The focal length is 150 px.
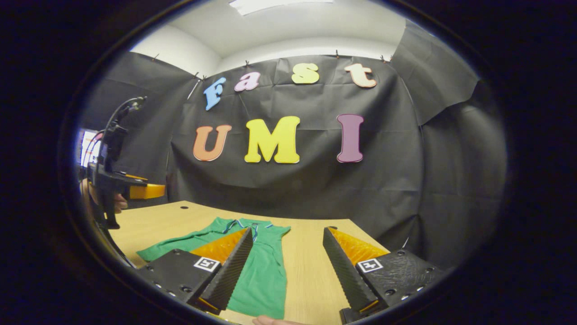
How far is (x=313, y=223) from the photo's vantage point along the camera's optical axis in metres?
0.70

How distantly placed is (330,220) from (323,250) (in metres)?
0.34

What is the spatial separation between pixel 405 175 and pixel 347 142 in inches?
16.01

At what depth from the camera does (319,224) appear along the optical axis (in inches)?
27.04

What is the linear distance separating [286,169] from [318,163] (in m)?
0.18

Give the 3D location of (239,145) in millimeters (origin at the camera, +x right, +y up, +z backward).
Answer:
(-332, 160, -905)

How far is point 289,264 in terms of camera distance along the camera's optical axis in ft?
1.09

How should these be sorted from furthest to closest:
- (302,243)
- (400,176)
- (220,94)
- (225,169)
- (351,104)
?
1. (220,94)
2. (225,169)
3. (351,104)
4. (400,176)
5. (302,243)

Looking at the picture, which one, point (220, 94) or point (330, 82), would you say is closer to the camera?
point (330, 82)

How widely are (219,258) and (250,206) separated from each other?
842 millimetres

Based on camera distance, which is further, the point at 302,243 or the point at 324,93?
the point at 324,93

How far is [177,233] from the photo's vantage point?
1.258 feet

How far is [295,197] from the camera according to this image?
2.702 ft

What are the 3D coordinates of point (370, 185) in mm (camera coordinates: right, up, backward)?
(452, -122, -709)

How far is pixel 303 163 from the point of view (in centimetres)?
79.7

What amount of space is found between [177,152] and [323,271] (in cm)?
129.3

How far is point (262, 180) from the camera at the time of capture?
2.787 ft

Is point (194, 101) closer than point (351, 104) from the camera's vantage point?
No

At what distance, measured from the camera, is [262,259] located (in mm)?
347

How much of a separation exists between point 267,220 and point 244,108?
85.6 centimetres

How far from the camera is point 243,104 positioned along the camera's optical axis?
938mm

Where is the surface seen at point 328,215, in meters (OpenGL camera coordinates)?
(0.230, -0.328, -0.783)

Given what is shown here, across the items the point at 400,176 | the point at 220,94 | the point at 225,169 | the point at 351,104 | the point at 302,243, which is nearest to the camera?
the point at 302,243
